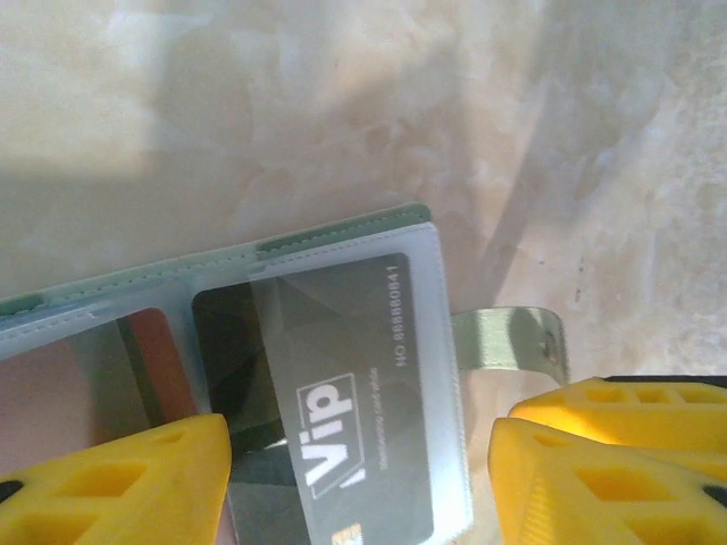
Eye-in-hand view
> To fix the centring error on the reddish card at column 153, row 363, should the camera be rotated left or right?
left
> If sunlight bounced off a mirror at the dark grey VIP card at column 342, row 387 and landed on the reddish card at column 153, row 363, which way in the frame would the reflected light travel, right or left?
left
